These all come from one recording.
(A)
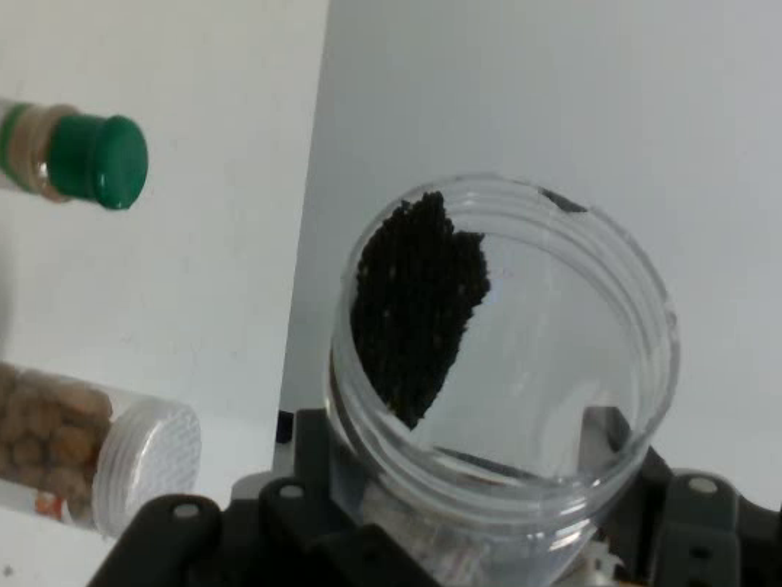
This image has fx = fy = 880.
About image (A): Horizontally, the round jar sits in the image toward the left.
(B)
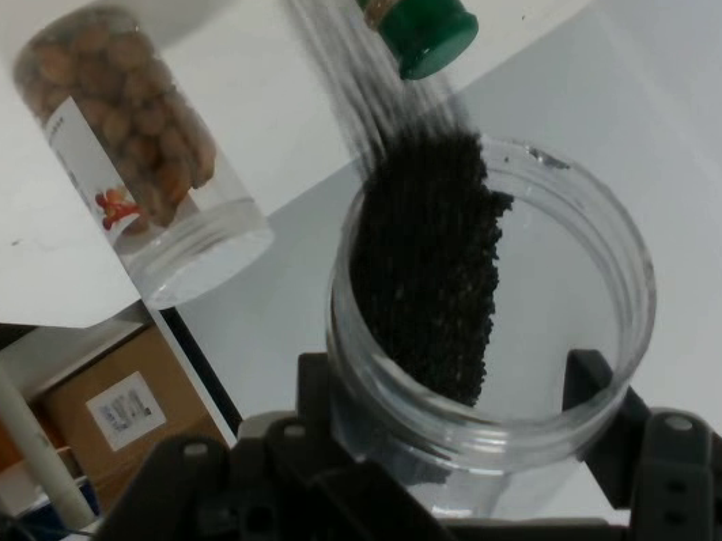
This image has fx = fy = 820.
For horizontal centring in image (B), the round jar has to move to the right.
